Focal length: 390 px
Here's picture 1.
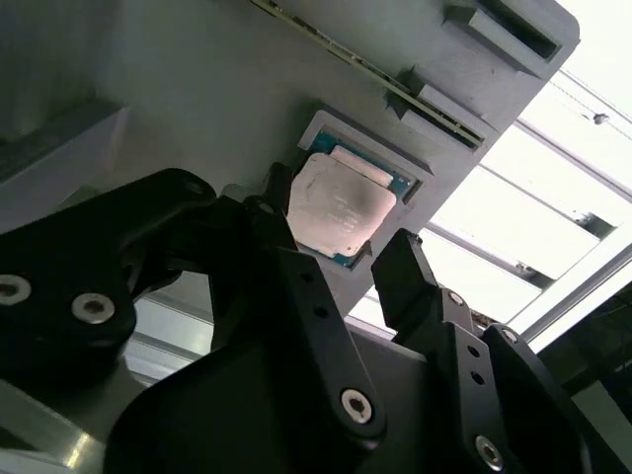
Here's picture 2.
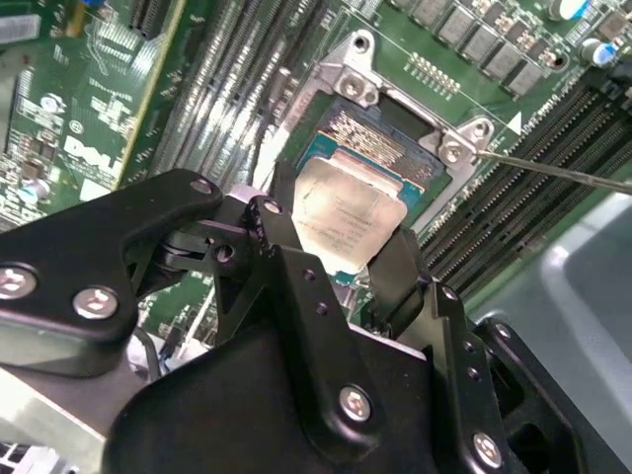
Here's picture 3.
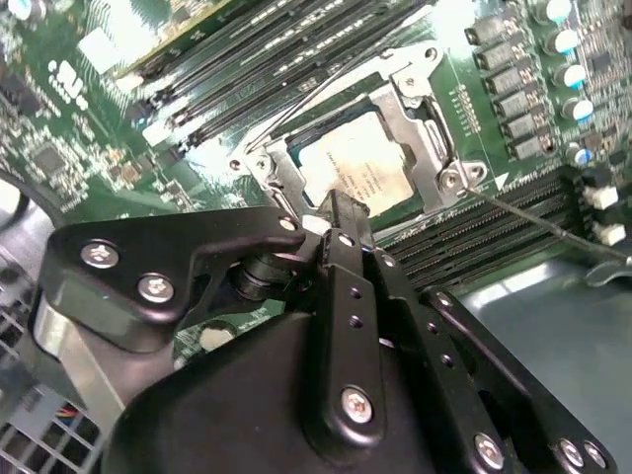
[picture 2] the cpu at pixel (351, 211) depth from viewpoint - 0.149 m
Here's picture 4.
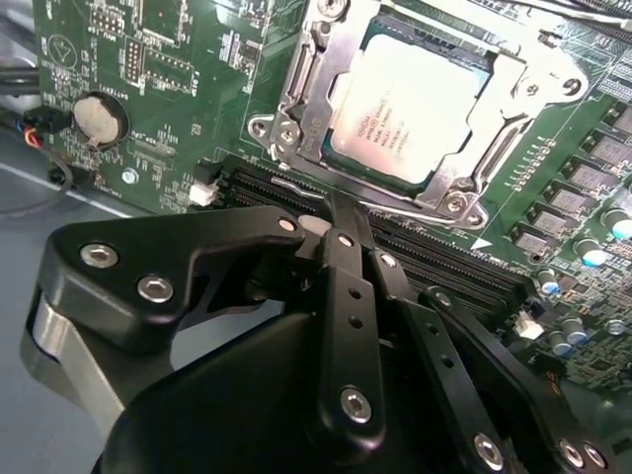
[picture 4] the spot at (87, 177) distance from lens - 0.185 m
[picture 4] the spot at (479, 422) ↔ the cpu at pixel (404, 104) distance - 0.100 m
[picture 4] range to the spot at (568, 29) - 0.118 m
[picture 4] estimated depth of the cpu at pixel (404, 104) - 0.133 m
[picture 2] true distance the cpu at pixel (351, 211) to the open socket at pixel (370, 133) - 0.032 m
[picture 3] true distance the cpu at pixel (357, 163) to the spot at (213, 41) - 0.076 m
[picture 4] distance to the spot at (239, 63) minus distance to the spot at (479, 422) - 0.071 m
